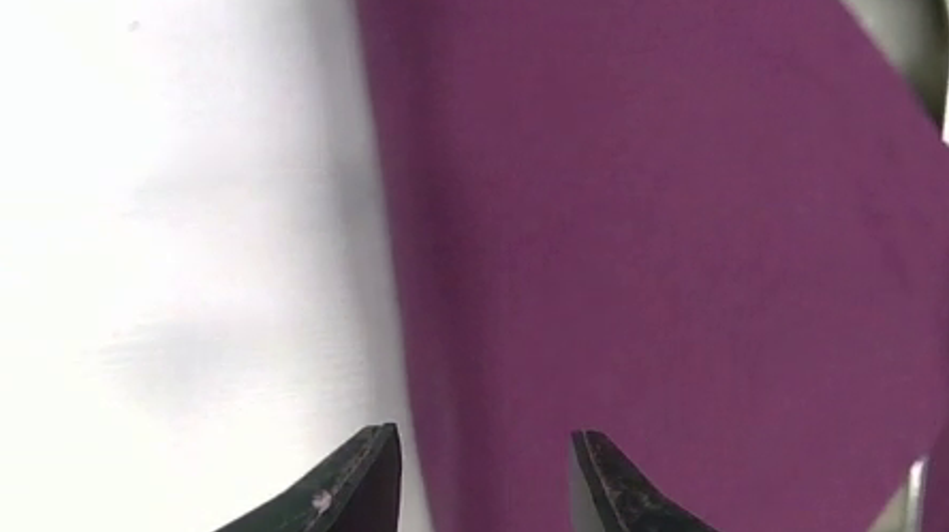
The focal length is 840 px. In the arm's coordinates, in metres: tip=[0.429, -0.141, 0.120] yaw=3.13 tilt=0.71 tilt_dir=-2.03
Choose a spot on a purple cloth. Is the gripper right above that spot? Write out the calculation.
Purple cloth: pixel (687, 227)
Where the gripper would land: (370, 323)
Offset right in the picture ≈ 0.085 m
Offset up in the picture ≈ 0.027 m
Picture right, in the arm's axes = (cos(yaw), sin(yaw)) = (cos(3.13), sin(3.13)) = (-1.000, 0.012)
Picture up, in the arm's axes = (-sin(yaw), cos(yaw)) = (-0.012, -1.000)
Move = offset right · picture right + offset up · picture up = 0.085 · (-1.000, 0.012) + 0.027 · (-0.012, -1.000) = (-0.085, -0.026) m
Target = tip + move = (0.429, -0.141) + (-0.085, -0.026) = (0.344, -0.167) m
Length of the move = √((-0.085)² + (-0.026)²) = 0.089 m
Lined up (within 0.02 m)? 0.089 ≥ 0.02, so no
